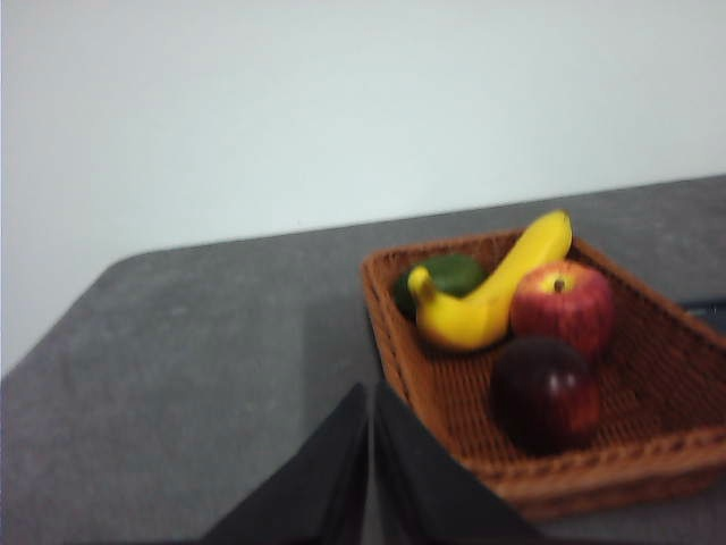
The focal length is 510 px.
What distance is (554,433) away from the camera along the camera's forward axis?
27.5 cm

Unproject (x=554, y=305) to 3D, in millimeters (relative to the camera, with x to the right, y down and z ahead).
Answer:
(119, 21, 338)

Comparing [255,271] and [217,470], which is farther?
[255,271]

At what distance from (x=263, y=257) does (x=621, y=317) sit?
43.1 centimetres

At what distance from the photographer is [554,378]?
27.7 centimetres

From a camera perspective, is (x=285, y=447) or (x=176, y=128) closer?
(x=285, y=447)

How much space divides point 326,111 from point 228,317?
30.9 centimetres

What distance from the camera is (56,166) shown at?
0.656m

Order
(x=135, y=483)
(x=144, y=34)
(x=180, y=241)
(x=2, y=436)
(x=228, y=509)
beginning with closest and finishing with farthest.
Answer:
(x=228, y=509), (x=135, y=483), (x=2, y=436), (x=144, y=34), (x=180, y=241)

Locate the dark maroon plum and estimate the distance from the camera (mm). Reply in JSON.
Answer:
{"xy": [546, 394], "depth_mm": 275}

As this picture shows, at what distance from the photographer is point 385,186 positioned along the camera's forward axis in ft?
2.373

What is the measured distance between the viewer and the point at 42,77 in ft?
2.011

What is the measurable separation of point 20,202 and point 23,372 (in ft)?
1.031

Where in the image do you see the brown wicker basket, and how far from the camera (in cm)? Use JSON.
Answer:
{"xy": [658, 454], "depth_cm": 22.4}

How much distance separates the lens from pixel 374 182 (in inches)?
28.27

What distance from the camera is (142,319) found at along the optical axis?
1.738 ft

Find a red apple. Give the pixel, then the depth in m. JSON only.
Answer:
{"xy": [563, 308], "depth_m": 0.334}

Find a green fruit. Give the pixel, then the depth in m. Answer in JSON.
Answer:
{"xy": [445, 277], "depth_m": 0.426}

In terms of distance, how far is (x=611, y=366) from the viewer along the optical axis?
14.29 inches

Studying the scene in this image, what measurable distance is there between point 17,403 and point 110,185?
0.345 metres

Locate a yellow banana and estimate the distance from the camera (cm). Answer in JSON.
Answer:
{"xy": [495, 291], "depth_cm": 39.6}

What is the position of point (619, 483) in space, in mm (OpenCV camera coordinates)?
(118, 99, 245)
